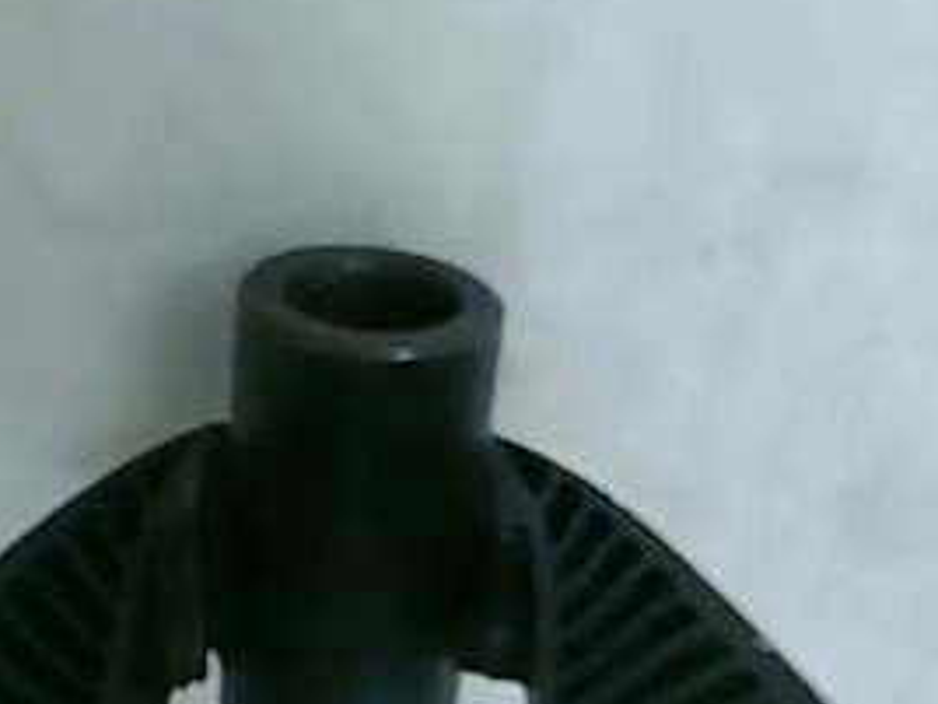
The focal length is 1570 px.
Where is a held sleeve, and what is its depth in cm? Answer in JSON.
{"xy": [362, 366], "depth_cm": 11.4}
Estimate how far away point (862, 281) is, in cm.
13.0
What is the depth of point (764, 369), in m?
0.13
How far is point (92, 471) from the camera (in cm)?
13.8
